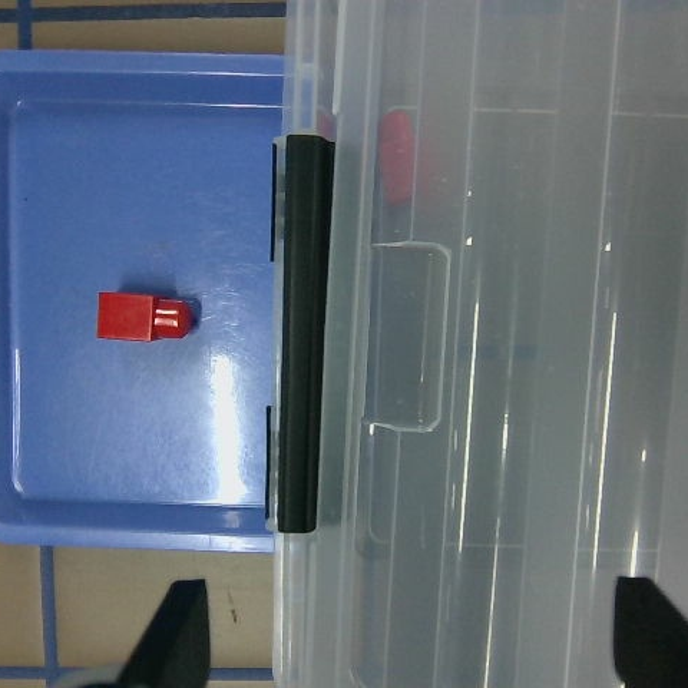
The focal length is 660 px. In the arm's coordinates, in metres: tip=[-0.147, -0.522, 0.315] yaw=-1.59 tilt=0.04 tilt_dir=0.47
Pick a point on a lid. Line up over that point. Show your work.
Lid: pixel (112, 171)
Spot straight below the gripper: (390, 398)
Gap right in the picture ≈ -0.193 m
Gap up in the picture ≈ 0.160 m
Picture right, in the arm's axes = (cos(yaw), sin(yaw)) = (cos(-1.59), sin(-1.59)) = (-0.019, -1.000)
Picture up, in the arm's axes = (-sin(yaw), cos(yaw)) = (1.000, -0.019)
Move = gap right × picture right + gap up × picture up = -0.193 × (-0.019, -1.000) + 0.160 × (1.000, -0.019) = (0.164, 0.190) m
Goal = tip + move = (-0.147, -0.522) + (0.164, 0.190) = (0.017, -0.332) m
Distance to move = √(0.164² + 0.190²) = 0.251 m
Already lined up (within 0.02 m)? 0.251 ≥ 0.02, so no
